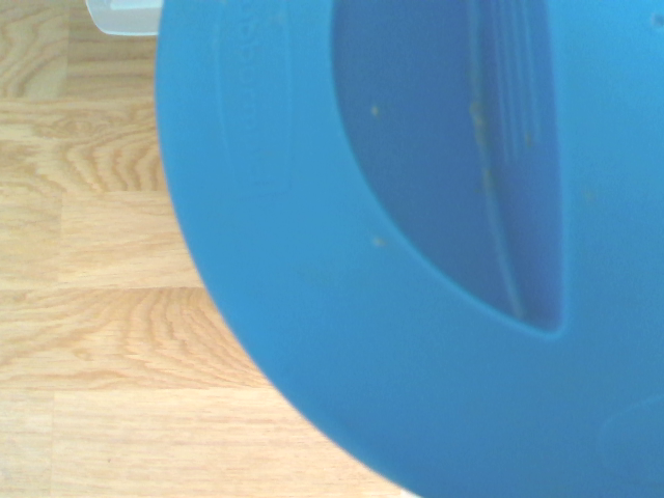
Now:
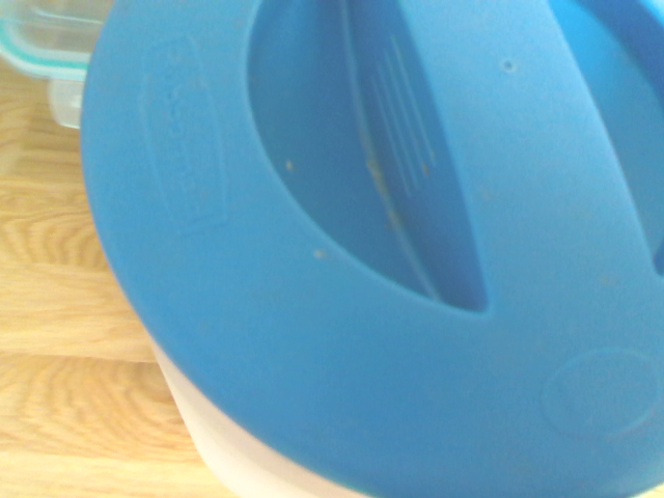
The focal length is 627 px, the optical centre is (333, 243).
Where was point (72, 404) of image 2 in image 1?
[174, 336]
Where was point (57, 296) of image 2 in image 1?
[138, 225]
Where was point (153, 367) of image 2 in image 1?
hidden
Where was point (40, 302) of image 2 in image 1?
[122, 234]
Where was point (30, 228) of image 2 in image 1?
[94, 154]
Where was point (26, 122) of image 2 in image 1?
[66, 32]
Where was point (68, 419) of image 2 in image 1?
[173, 352]
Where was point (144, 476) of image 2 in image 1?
[259, 402]
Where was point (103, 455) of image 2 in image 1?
[214, 385]
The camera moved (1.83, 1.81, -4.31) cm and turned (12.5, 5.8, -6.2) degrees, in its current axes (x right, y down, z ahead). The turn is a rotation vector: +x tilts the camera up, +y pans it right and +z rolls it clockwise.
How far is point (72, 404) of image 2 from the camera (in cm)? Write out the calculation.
Match in image 1: (174, 336)
Lens distortion: small
Corrected for the turn = (174, 336) rotated by (-12.5, -5.8, 6.2) degrees = (75, 465)
Parallax in y = 465 - 404 = 61 px
Pixels from centre = 465 - 243 = 222 px
Depth = (focal length * move down - pixels from centre * move ahead) / parallax = (627 * 1.81 - 222 * (-4.31)) / 61 = (1134.87 - (-956.82)) / 61 = 2091.69 / 61 = 34.3 cm
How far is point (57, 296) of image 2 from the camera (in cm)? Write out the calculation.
Match in image 1: (138, 225)
Lens distortion: small
Corrected for the turn = (138, 225) rotated by (-12.5, -5.8, 6.2) degrees = (58, 339)
Parallax in y = 339 - 296 = 43 px
Pixels from centre = 339 - 243 = 96 px
Depth = (focal length * move down - pixels from centre * move ahead) / parallax = (627 * 1.81 - 96 * (-4.31)) / 43 = (1134.87 - (-413.76)) / 43 = 1548.63 / 43 = 36.0 cm
